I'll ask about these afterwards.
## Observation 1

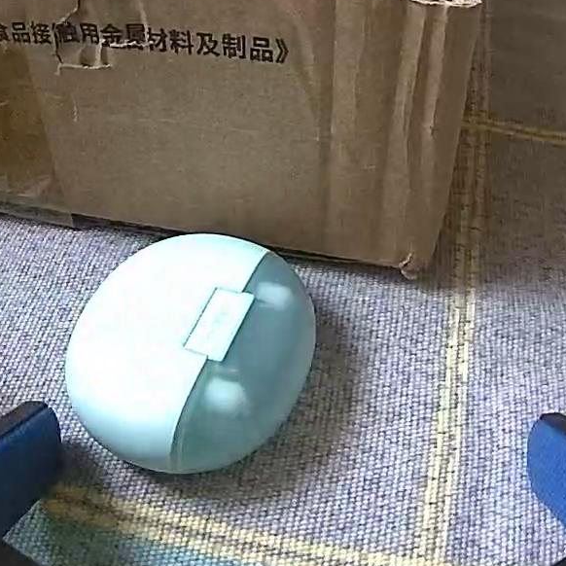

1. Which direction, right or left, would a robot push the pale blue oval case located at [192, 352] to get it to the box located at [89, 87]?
left
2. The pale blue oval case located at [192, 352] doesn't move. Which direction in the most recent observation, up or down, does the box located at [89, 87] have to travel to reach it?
down
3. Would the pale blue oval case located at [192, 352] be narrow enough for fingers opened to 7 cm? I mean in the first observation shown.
Yes
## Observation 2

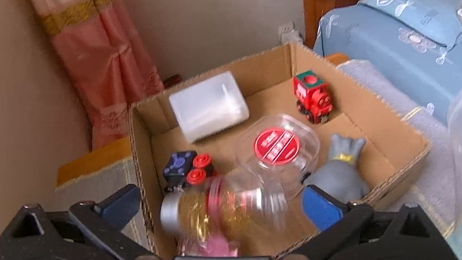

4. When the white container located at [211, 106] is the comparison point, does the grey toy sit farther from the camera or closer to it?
closer
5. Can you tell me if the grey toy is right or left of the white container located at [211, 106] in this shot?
right
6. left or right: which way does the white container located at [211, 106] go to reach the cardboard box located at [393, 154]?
right
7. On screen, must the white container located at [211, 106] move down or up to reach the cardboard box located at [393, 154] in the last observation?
down
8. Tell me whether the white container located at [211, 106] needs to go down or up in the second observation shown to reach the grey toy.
down
